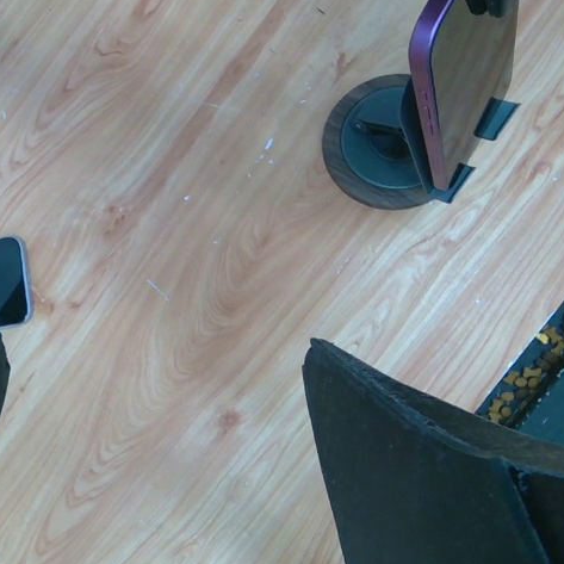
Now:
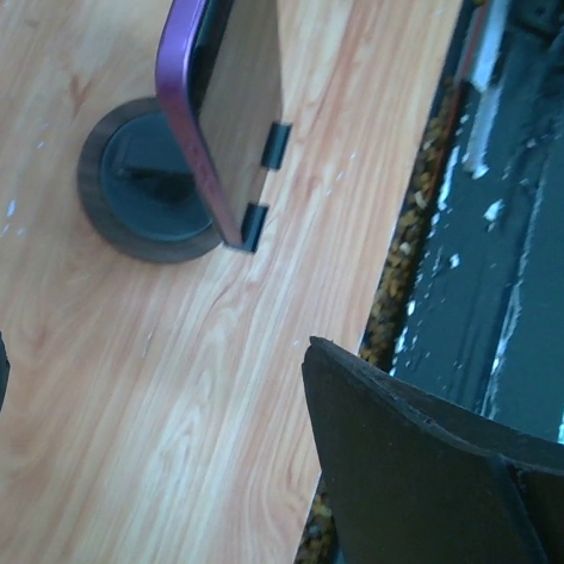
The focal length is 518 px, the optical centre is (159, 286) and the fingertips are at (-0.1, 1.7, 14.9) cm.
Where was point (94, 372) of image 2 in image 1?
[296, 275]
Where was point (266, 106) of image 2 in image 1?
[494, 80]
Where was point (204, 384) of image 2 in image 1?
[382, 310]
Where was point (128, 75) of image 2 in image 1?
[387, 56]
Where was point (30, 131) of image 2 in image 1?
[298, 90]
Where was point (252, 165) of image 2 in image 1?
[470, 131]
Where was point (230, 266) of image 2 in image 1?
[434, 222]
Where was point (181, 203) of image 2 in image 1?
[403, 159]
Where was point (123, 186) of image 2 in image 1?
[358, 138]
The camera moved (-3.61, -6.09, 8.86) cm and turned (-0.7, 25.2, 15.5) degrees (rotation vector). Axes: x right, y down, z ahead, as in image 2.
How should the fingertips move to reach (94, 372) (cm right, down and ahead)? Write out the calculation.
In image 1: (296, 275)
Lens distortion: small
Without the rotation = (296, 275) rotated by (0.7, -25.2, -15.5) degrees = (58, 264)
Shift in y = 264 - 372 = -108 px
Pixels from centre = 264 - 286 = -22 px
Depth = (focal length × move down - pixels from centre × move ahead) / shift = (518 × (-6.09) - (-22) × 8.86) / (-108) = (-3154.62 - (-194.92)) / (-108) = -2959.7 / (-108) = 27.4 cm
Right of the camera = (x - centre x) × depth / focal length = (94 - 159) × 27.4 / 518 = -3.4 cm
Down from the camera = (y - centre y) × depth / focal length = (372 - 286) × 27.4 / 518 = 4.5 cm
Offset = (right, down, depth) - fingertips = (-3.4, 4.5, 27.4) - (-0.1, 1.7, 14.9) = (-3.3, 2.8, 12.5) cm
Between the fingers? no
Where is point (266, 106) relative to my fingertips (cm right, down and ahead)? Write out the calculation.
In image 1: (494, 80)
Lens distortion: small
Without the rotation = (494, 80) rotated by (0.7, -25.2, -15.5) degrees = (176, 58)
Shift in x = 176 - 266 = -90 px
Pixels from centre = 176 - 159 = 17 px
Depth = (focal length × move right - pixels from centre × move ahead) / shift = (518 × (-3.61) - 17 × 8.86) / (-90) = (-1869.98 - 150.62) / (-90) = -2020.6 / (-90) = 22.5 cm
Right of the camera = (x - centre x) × depth / focal length = (266 - 159) × 22.5 / 518 = 4.6 cm
Down from the camera = (y - centre y) × depth / focal length = (106 - 286) × 22.5 / 518 = -7.8 cm
Offset = (right, down, depth) - fingertips = (4.6, -7.8, 22.5) - (-0.1, 1.7, 14.9) = (4.7, -9.5, 7.6) cm
Between the fingers? no
